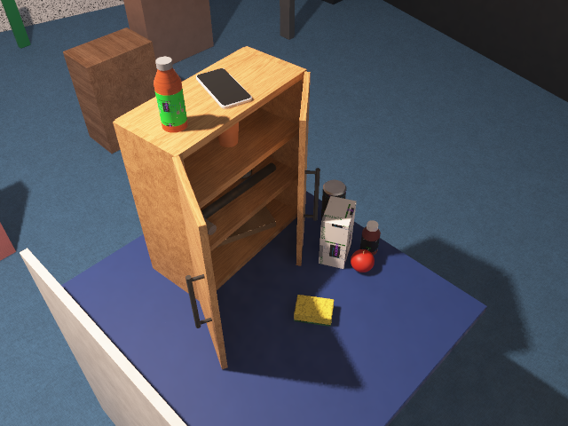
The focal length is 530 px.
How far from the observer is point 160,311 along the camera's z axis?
1325mm

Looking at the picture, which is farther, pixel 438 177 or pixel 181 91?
pixel 438 177

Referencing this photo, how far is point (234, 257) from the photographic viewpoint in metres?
1.429

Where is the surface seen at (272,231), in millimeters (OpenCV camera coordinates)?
(-31, 52, 1500)

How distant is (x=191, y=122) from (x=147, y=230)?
0.341m

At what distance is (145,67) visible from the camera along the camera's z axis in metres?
2.716

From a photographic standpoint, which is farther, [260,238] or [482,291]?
[482,291]

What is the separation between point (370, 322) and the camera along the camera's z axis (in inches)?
51.25

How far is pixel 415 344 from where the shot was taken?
1.257 m

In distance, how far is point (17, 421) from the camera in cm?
179.9

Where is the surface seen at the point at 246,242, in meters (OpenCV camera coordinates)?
(-0.105, 0.083, 1.469)

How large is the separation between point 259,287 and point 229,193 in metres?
0.256

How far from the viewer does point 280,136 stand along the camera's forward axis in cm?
131.4

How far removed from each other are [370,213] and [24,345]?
157.0cm

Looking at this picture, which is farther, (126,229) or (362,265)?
(126,229)

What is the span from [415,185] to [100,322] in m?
1.805

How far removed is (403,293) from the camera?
1.365m
